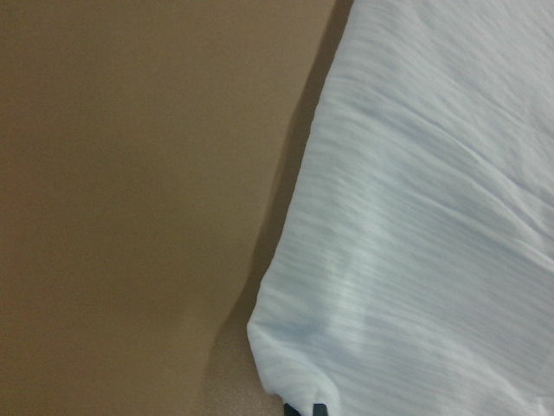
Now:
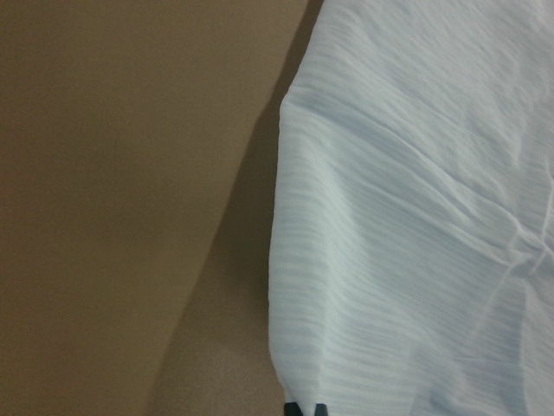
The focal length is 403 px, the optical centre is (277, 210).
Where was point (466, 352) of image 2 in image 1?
[536, 391]
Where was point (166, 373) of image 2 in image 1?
out of view
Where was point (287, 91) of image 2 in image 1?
[322, 84]
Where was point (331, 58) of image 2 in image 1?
[373, 44]
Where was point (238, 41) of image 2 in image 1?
[262, 24]
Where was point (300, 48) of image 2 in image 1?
[337, 33]
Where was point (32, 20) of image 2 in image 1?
out of view
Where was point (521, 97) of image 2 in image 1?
out of view
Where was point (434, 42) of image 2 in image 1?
[492, 25]
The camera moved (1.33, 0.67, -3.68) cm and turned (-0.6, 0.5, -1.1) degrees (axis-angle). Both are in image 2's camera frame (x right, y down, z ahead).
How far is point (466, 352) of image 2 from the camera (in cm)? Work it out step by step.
Match in image 1: (536, 391)
Lens distortion: small
Without the rotation = (536, 391) rotated by (0.6, -0.5, 1.1) degrees = (526, 390)
Shift in x = 526 - 466 = 60 px
Pixels from centre = 526 - 277 = 249 px
Depth = (focal length * move right - pixels from centre * move ahead) / shift = (403 * 1.33 - 249 * (-3.68)) / 60 = (535.99 - (-916.32)) / 60 = 1452.31 / 60 = 24.2 cm
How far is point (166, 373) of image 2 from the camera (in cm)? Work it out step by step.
Match in image 1: out of view, so can't triangulate
Depth by eye ≈ 19.3 cm
